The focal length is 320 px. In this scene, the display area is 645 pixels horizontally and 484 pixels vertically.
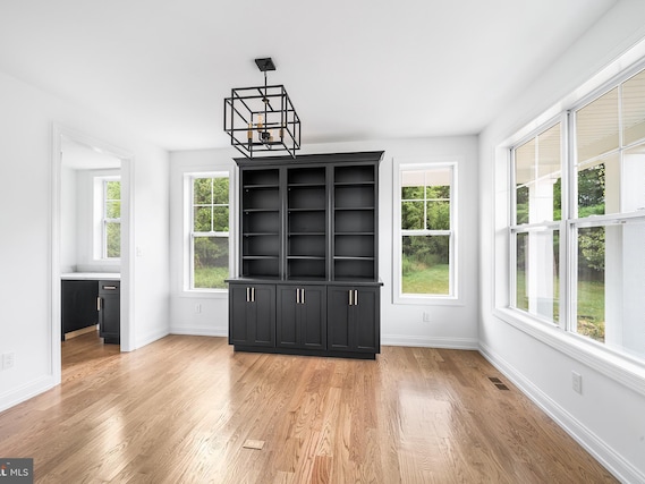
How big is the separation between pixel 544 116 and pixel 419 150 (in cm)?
167

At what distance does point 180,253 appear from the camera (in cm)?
475

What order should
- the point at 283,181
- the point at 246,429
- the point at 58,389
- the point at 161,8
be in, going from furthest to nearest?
the point at 283,181, the point at 58,389, the point at 246,429, the point at 161,8

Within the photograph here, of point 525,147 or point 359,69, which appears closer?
point 359,69

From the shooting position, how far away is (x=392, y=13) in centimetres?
192

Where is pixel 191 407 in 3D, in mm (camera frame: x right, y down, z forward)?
(-1068, 1342, 2602)

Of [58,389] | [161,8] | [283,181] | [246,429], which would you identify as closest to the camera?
[161,8]

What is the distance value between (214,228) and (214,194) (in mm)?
511

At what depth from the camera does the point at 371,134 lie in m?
4.12

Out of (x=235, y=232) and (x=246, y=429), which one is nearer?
(x=246, y=429)

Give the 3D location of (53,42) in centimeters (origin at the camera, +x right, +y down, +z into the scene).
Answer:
(-183, -135, 216)

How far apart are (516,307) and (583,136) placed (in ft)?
5.93

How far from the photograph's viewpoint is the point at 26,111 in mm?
2743

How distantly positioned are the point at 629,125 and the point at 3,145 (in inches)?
176

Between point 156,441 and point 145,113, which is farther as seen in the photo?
point 145,113

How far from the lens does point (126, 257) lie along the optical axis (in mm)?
4003

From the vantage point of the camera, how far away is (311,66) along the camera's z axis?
98.7 inches

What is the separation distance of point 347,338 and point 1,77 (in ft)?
13.0

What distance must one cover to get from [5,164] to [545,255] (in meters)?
4.62

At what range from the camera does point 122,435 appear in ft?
7.21

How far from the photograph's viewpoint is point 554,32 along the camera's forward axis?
212 cm

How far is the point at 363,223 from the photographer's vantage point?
4.30 m

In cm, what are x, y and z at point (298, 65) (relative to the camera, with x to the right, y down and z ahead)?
(-19, -136, 248)
